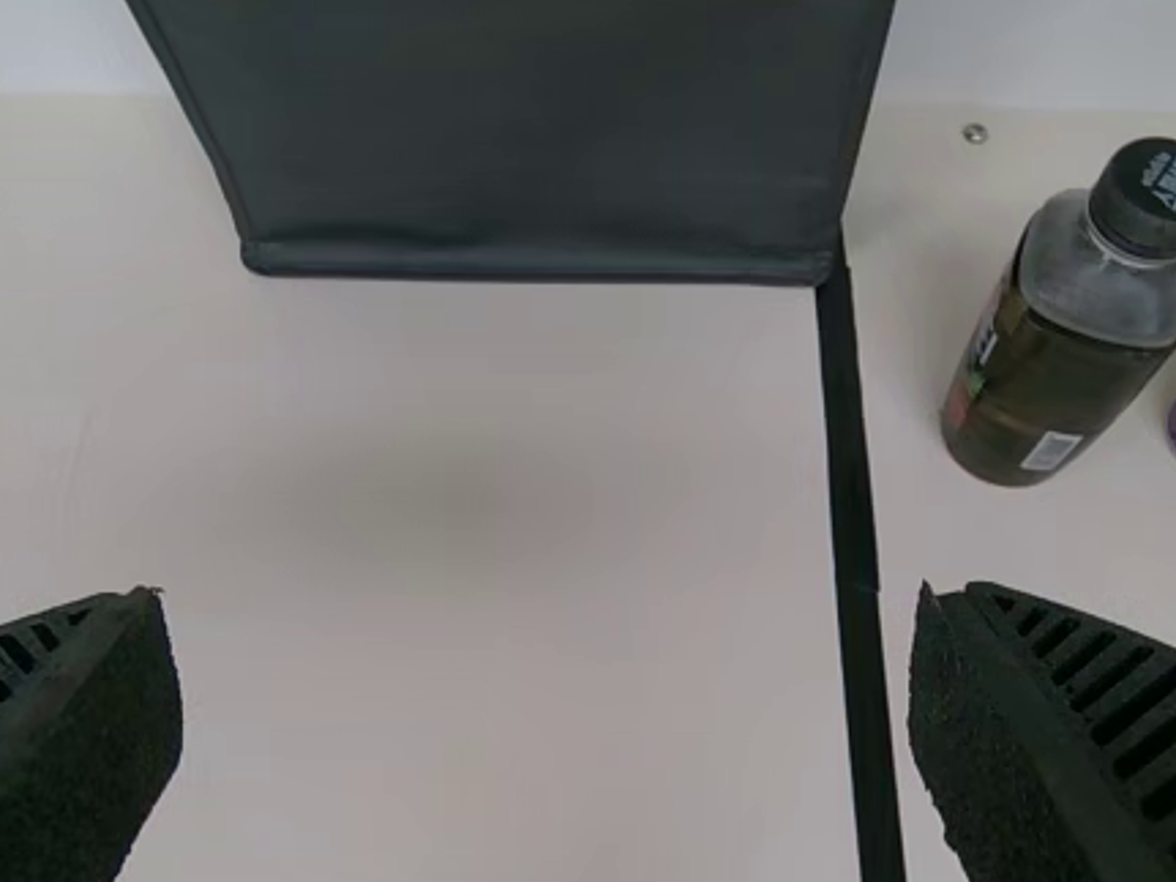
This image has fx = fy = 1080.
the bottle width, estimated: 66 mm
